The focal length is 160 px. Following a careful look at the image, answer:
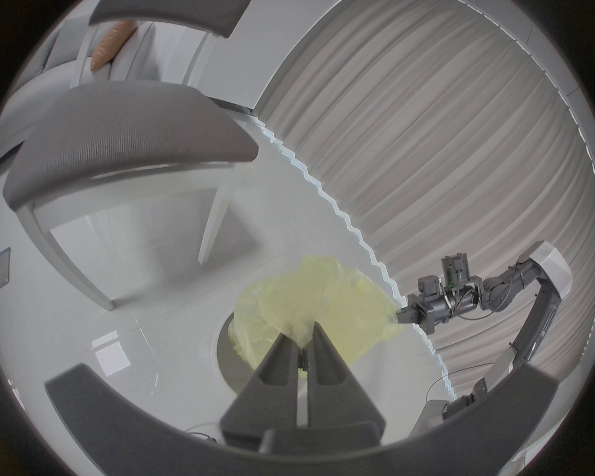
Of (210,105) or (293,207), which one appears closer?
(210,105)

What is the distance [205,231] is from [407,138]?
1.431m

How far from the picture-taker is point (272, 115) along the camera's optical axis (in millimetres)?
1513

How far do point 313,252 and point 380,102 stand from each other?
130.9cm

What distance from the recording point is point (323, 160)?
4.487 ft

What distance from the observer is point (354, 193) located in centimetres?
131.0

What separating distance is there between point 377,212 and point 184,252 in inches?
51.89

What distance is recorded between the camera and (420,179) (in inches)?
38.67

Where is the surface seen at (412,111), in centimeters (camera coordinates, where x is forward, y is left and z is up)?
(84.9, -87.4, 97.1)

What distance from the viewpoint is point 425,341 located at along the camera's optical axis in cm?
115.1

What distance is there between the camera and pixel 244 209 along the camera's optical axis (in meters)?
0.766

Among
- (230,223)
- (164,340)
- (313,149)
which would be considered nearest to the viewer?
(164,340)

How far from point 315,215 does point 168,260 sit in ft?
3.060

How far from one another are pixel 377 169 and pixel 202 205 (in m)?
1.235

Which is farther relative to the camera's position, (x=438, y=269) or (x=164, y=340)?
(x=438, y=269)

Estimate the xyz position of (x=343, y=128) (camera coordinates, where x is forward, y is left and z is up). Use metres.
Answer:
(1.203, -0.394, 0.965)

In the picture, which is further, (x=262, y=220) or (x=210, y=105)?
(x=262, y=220)

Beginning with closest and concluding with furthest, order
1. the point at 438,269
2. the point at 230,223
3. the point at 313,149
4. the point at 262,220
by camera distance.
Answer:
the point at 230,223, the point at 262,220, the point at 438,269, the point at 313,149

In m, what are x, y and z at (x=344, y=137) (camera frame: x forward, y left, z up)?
(1.198, -0.393, 0.868)

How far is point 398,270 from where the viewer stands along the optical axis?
123.7 centimetres

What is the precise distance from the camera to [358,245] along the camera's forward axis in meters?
1.306

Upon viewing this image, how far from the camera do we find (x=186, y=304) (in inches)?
15.75

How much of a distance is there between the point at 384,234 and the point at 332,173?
2.305 feet
